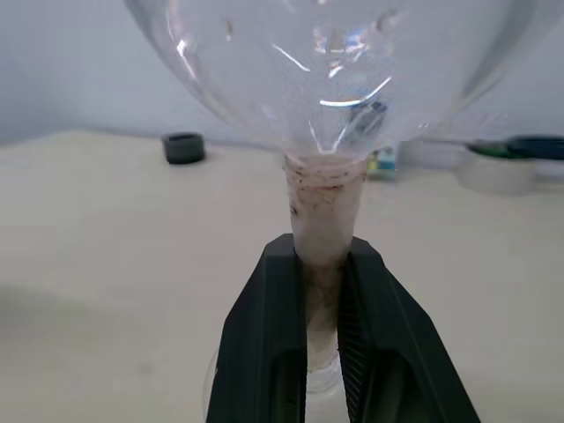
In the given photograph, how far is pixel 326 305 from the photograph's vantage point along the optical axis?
0.270ft

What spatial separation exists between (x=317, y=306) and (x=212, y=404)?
0.035 metres

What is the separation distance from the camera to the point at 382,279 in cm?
7.2

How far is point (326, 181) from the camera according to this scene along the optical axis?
6.5 cm

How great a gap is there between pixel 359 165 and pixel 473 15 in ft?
0.148

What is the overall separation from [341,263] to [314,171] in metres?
0.025

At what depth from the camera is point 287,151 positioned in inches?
2.51

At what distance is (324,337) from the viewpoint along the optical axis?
3.35 inches

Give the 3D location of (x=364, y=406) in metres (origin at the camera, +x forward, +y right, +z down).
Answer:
(0.068, 0.017, 0.038)

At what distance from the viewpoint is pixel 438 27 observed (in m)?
0.067

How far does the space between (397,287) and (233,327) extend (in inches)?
1.34

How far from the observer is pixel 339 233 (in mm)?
72

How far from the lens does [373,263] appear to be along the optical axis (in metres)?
0.077

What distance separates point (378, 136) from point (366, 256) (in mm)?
27

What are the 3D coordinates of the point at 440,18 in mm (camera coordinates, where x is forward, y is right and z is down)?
(66, 31, -37)

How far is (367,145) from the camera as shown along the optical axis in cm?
6.6

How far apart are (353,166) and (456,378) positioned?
1.59 inches

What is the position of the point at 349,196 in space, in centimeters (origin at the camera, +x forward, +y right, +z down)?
(6.8, 1.4, -0.3)
